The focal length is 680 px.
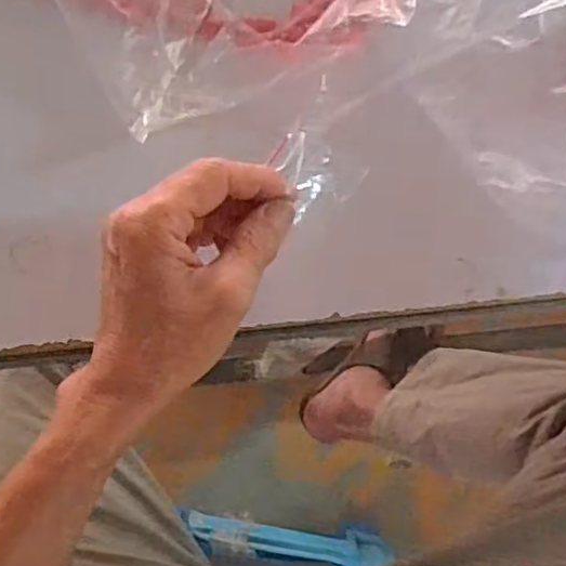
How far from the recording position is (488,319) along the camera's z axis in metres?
0.964

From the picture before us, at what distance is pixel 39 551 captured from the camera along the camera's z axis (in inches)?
11.59

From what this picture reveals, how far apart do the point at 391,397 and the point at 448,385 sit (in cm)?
6.6

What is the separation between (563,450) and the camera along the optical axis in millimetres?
594

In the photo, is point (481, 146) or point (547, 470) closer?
point (481, 146)

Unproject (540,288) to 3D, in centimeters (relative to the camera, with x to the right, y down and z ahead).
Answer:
(14.1, 0.4, 39.9)

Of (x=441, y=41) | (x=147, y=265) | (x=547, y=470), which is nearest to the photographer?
(x=147, y=265)

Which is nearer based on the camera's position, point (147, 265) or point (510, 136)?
point (147, 265)

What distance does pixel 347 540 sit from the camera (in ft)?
3.117

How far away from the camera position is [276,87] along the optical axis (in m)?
0.404

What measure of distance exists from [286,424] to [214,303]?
2.735 ft

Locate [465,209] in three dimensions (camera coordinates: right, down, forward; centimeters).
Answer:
(10.2, -4.1, 40.7)

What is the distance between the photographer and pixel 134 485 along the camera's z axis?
0.577 m

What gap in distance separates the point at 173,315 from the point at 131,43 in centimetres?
19.1

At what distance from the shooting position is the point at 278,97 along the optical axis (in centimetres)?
40.5

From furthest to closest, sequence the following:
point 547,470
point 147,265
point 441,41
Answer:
1. point 547,470
2. point 441,41
3. point 147,265

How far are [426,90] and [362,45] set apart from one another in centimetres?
4.4

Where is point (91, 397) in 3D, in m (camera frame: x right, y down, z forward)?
(-0.089, 0.053, 0.303)

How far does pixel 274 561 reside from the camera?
2.850 feet

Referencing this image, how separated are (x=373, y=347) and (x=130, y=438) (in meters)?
0.674

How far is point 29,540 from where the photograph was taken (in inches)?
11.50

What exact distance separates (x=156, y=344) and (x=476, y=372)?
2.010 ft

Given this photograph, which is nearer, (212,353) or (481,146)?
(212,353)
